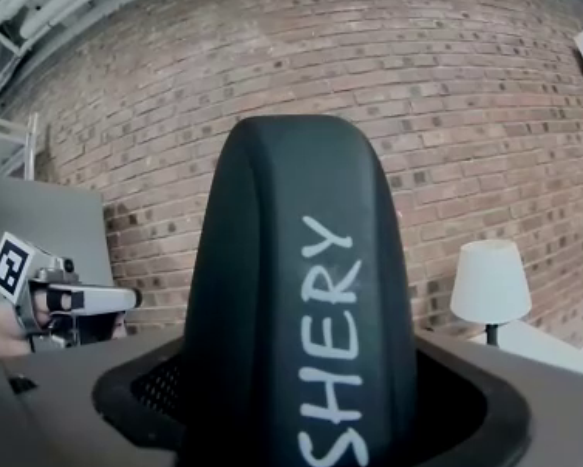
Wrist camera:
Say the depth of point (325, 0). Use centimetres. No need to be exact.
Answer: 66 cm
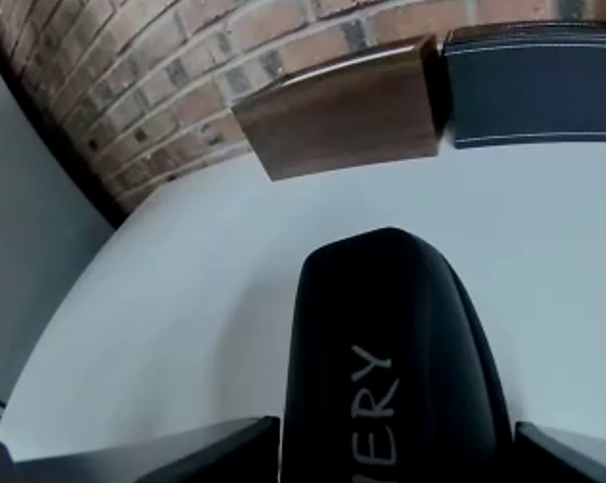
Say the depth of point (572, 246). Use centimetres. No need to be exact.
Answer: 12 cm
